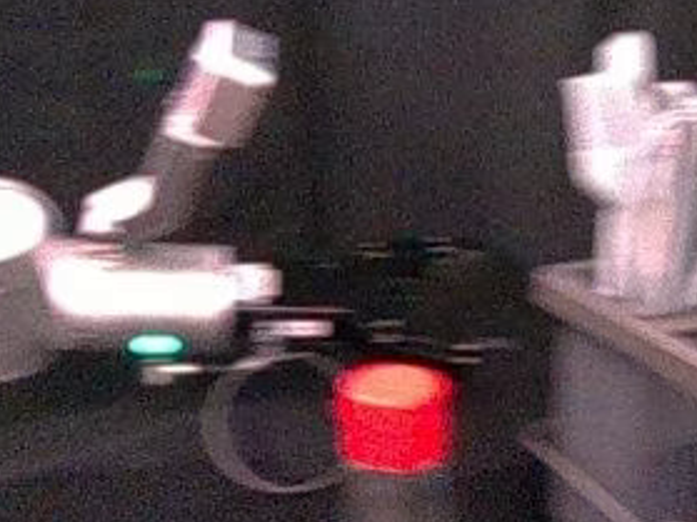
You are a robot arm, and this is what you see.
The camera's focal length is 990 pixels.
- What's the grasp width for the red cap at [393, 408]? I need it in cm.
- Approx. 3.4 centimeters.
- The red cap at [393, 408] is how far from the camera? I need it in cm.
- Approx. 28.1 centimeters.
